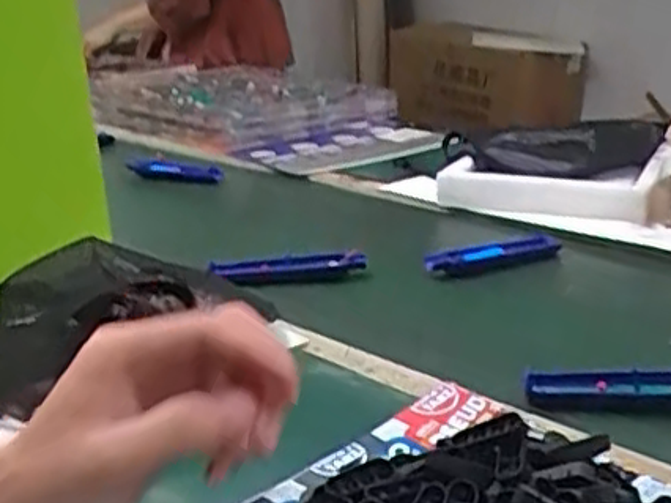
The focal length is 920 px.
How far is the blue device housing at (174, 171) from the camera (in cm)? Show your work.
Edge pixels: (126, 166), (223, 175)
Real size ≈ 16.9 cm
Apparent size = √((223 − 126)² + (175 − 166)²) = 97 px
Distance = focal length × real size / apparent size = 920 × 16.9 / 97 = 160.3 cm
